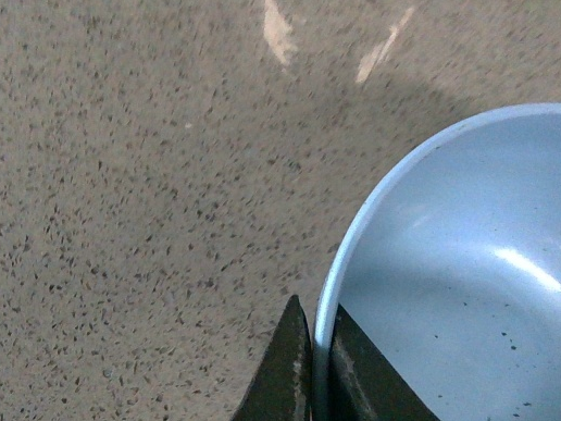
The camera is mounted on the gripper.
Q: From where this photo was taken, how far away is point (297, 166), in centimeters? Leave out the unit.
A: 18.5
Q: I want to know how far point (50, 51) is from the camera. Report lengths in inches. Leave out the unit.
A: 7.5
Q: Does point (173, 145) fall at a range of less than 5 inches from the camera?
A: Nope.
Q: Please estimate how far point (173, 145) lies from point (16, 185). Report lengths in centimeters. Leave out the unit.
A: 6.5
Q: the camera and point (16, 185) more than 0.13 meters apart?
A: Yep.
